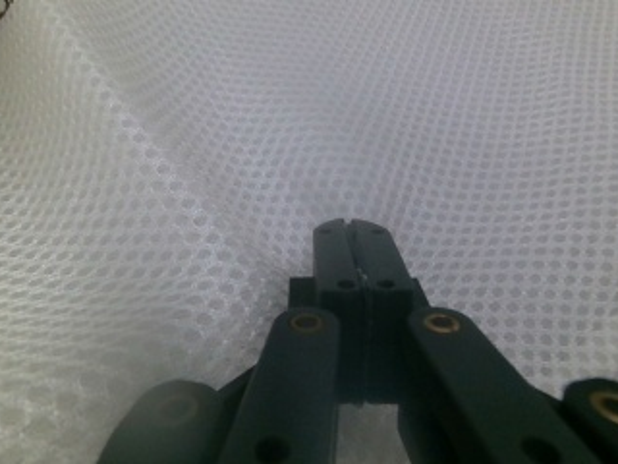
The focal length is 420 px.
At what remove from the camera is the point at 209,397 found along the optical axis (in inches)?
2.26

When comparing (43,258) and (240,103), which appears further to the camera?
(240,103)

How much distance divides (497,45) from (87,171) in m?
0.187

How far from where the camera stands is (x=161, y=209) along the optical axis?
0.134 meters

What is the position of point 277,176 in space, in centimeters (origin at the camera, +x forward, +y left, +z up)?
(16.5, 1.2, 2.2)

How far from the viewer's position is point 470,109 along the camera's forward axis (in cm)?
18.8

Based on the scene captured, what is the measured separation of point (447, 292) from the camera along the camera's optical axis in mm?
137

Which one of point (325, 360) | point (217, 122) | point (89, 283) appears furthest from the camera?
point (217, 122)

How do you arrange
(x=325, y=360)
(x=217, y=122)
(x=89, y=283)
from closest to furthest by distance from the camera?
(x=325, y=360), (x=89, y=283), (x=217, y=122)

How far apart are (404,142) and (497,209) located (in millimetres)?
47

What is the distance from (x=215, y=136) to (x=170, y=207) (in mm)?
47

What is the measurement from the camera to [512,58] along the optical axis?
0.196m

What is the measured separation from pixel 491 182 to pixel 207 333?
129mm

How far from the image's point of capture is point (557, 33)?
0.196m

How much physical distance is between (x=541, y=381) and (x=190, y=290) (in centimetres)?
9.7

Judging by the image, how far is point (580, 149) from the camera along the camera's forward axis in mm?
172

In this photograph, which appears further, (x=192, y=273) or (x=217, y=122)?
(x=217, y=122)

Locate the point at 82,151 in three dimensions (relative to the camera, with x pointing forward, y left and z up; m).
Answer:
(0.151, 0.082, 0.029)

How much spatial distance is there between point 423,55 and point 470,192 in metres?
0.073

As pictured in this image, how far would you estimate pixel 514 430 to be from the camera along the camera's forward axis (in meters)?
0.051

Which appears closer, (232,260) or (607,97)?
(232,260)

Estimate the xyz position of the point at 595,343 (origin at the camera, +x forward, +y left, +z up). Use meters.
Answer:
(0.122, -0.084, -0.033)

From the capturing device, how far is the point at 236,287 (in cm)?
11.7
